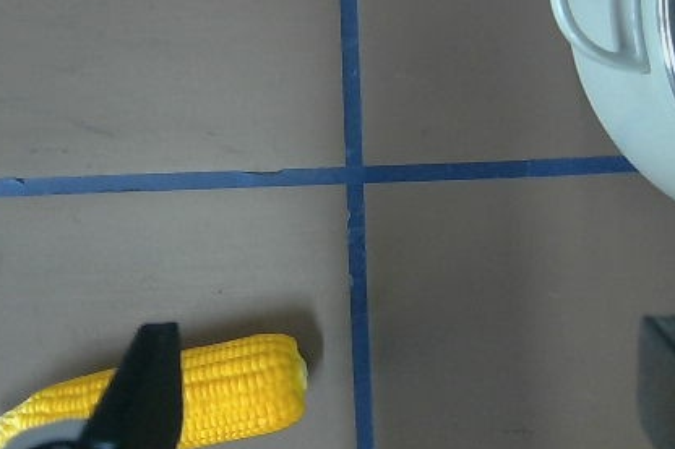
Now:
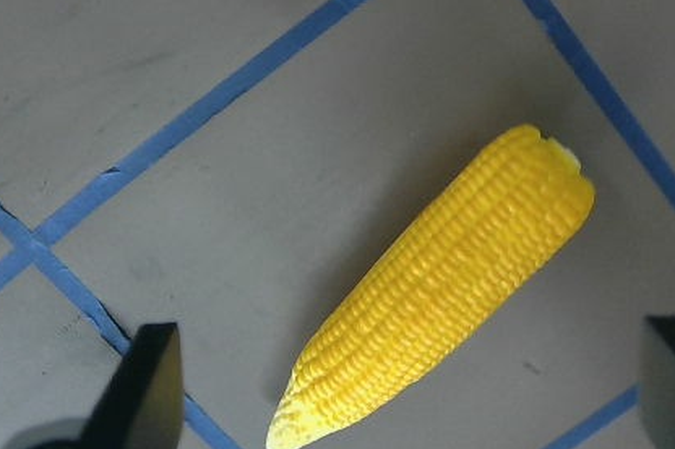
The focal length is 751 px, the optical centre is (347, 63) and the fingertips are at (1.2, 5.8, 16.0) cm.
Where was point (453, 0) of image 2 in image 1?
[306, 224]
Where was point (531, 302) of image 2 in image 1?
out of view
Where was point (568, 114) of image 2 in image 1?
[328, 351]
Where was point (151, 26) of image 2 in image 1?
[112, 111]
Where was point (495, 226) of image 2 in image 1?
[222, 390]
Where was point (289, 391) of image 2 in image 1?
[18, 409]
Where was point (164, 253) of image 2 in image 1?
[11, 257]
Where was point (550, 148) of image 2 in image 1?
[294, 363]
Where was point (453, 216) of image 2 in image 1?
[203, 365]
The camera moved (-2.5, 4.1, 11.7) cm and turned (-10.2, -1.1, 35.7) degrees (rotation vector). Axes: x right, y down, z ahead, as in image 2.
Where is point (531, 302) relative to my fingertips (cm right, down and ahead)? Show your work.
Same point in image 1: out of view, so can't triangulate
Depth ≈ 34.9 cm
Right of the camera = (x - centre x) × depth / focal length = (531 - 347) × 34.9 / 751 = 8.6 cm
Down from the camera = (y - centre y) × depth / focal length = (302 - 63) × 34.9 / 751 = 11.1 cm
From the fingertips = (right, down, depth) - fingertips = (8.6, 11.1, 34.9) - (1.2, 5.8, 16.0) = (7.4, 5.3, 18.9) cm
Between the fingers? no
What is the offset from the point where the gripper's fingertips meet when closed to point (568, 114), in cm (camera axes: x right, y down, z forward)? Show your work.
Same point in image 1: (328, 351)
Lens distortion: small
Without the rotation = (328, 351) rotated by (10.2, 1.1, -35.7) degrees = (467, 170)
Parallax in x = 467 - 568 = -101 px
Pixels from centre = 467 - 347 = 120 px
Depth = (focal length × move right - pixels from centre × move ahead) / parallax = (751 × (-2.5) - 120 × 11.7) / (-101) = (-1877.5 - 1404) / (-101) = -3281.5 / (-101) = 32.5 cm
Right of the camera = (x - centre x) × depth / focal length = (568 - 347) × 32.5 / 751 = 9.6 cm
Down from the camera = (y - centre y) × depth / focal length = (114 - 63) × 32.5 / 751 = 2.2 cm
From the fingertips = (right, down, depth) - fingertips = (9.6, 2.2, 32.5) - (1.2, 5.8, 16.0) = (8.4, -3.6, 16.5) cm
Between the fingers? no
